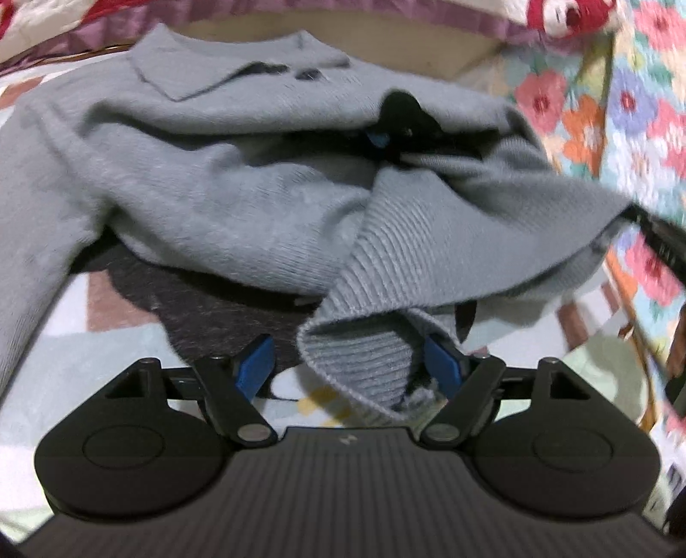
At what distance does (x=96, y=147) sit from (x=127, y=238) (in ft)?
0.221

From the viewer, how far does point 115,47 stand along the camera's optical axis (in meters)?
0.255

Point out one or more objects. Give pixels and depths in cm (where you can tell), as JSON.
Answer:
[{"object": "patterned bedspread", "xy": [55, 356]}, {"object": "grey knit sweater", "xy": [214, 193], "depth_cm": 17.9}]

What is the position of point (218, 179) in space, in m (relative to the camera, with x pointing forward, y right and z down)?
(0.187, -0.081, -0.054)

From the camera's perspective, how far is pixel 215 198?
0.582 feet

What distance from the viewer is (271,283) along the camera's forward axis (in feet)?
0.511

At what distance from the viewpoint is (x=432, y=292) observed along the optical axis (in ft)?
0.485

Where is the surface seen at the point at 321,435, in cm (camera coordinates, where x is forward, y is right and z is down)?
(6.2, -0.5, 3.7)

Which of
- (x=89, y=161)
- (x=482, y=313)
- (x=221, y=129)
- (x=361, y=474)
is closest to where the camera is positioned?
(x=361, y=474)

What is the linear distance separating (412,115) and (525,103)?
1.731 ft

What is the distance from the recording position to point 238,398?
0.242 ft

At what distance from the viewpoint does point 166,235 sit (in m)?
0.137

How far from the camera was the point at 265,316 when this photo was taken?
17.4cm

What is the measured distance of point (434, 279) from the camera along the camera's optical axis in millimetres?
152

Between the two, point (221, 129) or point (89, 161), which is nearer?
point (89, 161)

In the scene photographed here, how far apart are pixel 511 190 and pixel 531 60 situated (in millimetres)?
482

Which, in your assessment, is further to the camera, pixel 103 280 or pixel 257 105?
pixel 257 105

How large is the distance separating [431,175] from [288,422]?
0.630 feet
